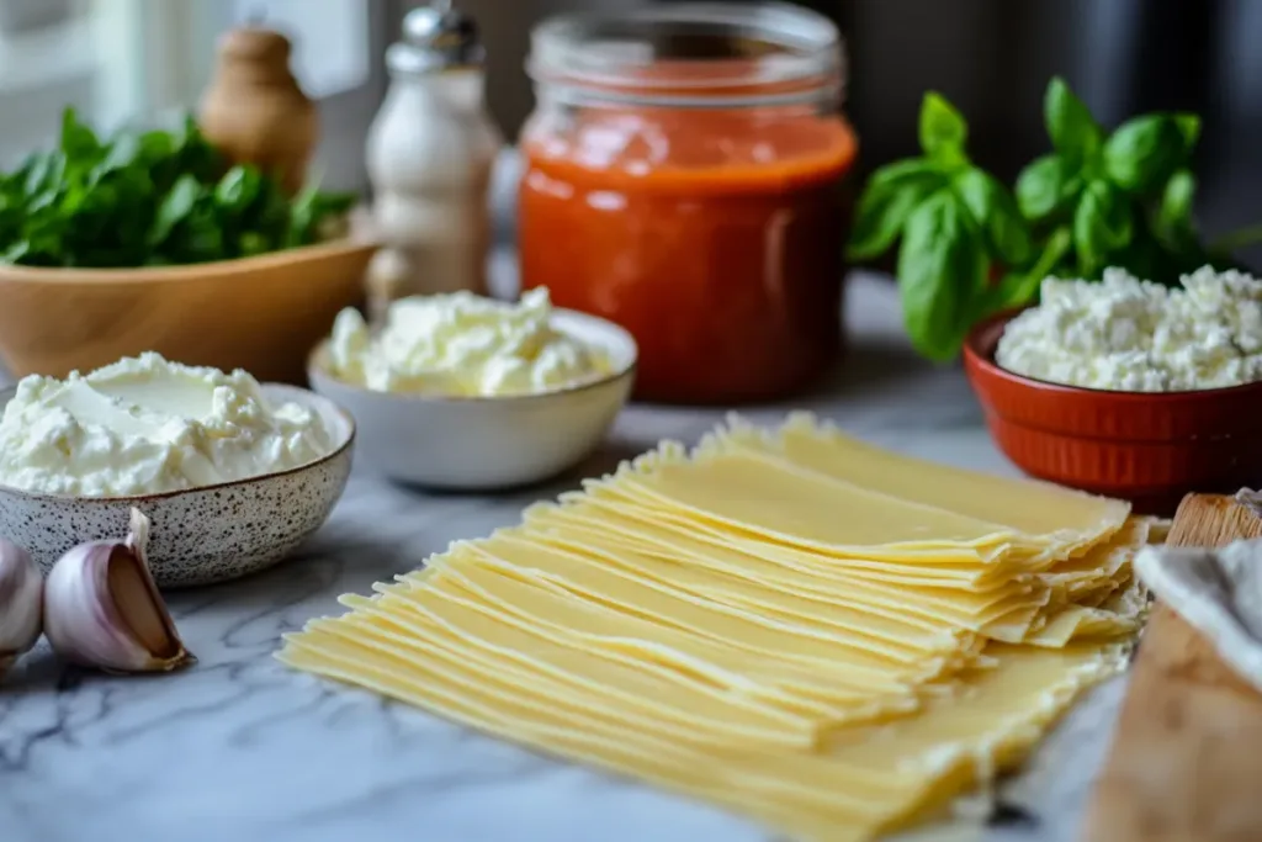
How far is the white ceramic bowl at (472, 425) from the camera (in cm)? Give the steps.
Opposite edges: (310, 386), (635, 342)
True span ≈ 10.3 cm
Apparent span = √((635 - 310)² + (386 - 342)²) = 328 px
Focal length ≈ 2830 px
Depth = focal length × true span / apparent span = 2830 × 10.3 / 328 = 88.9 cm
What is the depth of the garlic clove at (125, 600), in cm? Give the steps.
Opposite edges: (130, 507), (130, 671)
True span ≈ 4.5 cm
Apparent span = 671 - 507 = 164 px
Depth = focal length × true span / apparent span = 2830 × 4.5 / 164 = 77.7 cm
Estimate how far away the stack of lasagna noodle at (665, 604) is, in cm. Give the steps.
Opposite edges: (285, 659), (1144, 521)
True span ≈ 24.1 cm
Apparent span = √((1144 - 285)² + (659 - 521)²) = 870 px
Depth = focal length × true span / apparent span = 2830 × 24.1 / 870 = 78.4 cm
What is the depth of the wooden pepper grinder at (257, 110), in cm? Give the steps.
Opposite edges: (282, 34), (282, 187)
True span ≈ 5.4 cm
Apparent span = 187 - 34 = 153 px
Depth = focal length × true span / apparent span = 2830 × 5.4 / 153 = 99.9 cm
